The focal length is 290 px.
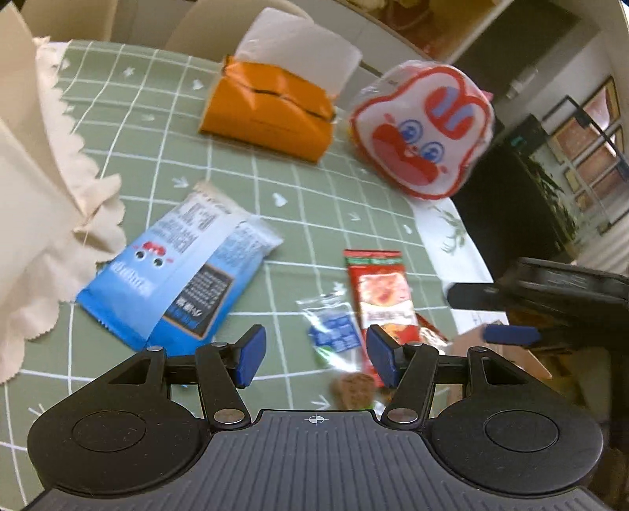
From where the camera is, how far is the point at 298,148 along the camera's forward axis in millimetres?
326

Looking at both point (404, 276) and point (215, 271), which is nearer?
point (215, 271)

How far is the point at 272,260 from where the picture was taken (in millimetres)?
247

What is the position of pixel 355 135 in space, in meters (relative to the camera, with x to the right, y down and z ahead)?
(0.057, -0.182, 0.400)

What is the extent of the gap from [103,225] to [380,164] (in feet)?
1.220

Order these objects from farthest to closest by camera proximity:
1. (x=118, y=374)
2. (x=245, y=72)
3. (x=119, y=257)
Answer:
(x=245, y=72)
(x=119, y=257)
(x=118, y=374)

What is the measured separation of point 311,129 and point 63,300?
293 millimetres

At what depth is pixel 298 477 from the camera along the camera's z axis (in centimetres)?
4.3

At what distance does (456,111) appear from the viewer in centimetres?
34.2

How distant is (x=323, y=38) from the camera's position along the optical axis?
0.256 m

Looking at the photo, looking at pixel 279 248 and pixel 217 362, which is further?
pixel 279 248

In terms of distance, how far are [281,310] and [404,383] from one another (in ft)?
0.525

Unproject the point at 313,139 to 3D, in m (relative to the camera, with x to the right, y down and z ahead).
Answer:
(-0.003, -0.141, 0.322)

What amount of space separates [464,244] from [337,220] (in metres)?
0.276

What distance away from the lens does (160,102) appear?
0.273m

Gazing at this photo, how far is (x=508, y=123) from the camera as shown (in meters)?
1.681

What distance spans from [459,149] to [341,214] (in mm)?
223

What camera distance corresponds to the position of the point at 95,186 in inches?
6.84

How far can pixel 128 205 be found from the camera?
197mm

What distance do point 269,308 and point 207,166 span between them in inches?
5.88

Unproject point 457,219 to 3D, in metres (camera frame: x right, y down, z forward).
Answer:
(0.259, -0.075, 0.493)

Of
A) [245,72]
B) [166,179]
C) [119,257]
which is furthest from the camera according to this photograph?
[245,72]

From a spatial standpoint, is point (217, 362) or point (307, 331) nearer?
point (217, 362)
